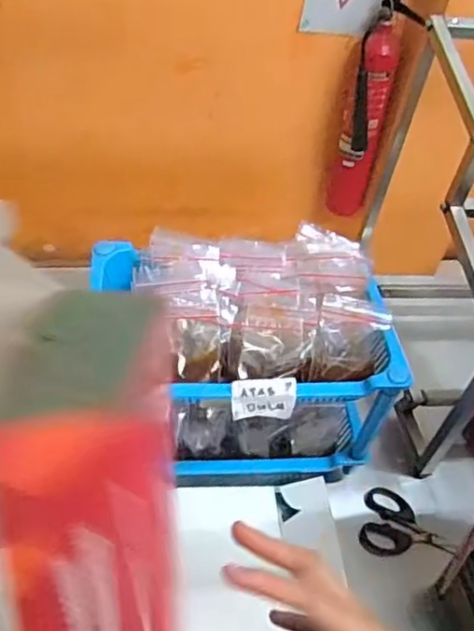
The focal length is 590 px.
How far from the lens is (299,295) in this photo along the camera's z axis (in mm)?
589

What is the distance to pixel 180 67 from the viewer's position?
1.634 metres

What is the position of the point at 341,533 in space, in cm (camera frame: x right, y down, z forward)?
(11.3, 23.8, 64.8)

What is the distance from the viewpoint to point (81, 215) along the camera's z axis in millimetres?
1893

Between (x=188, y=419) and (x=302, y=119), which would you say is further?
(x=302, y=119)

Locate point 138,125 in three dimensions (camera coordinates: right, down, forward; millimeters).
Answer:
(-294, -567, 1747)

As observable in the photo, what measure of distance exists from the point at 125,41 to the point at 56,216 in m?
0.587

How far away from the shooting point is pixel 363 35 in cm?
151.3

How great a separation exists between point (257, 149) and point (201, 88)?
0.237 metres

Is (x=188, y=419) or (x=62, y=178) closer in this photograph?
(x=188, y=419)

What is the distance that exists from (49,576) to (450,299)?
77.2cm

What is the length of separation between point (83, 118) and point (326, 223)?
0.795 m

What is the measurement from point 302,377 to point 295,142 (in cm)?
128.1

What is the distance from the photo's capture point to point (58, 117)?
1.682 meters

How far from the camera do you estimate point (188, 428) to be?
2.186ft

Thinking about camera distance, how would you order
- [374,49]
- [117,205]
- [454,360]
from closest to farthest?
[454,360] < [374,49] < [117,205]

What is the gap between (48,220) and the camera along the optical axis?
1.877 meters

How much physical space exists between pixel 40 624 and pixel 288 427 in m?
0.471

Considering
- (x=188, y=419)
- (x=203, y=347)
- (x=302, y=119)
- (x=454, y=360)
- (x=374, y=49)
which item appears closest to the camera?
(x=203, y=347)

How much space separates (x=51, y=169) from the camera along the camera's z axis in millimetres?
1776

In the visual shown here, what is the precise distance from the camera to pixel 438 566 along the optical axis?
62.0cm

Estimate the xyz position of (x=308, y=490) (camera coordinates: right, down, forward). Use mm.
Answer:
(77, 190, 643)

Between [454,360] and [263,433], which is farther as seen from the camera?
[454,360]
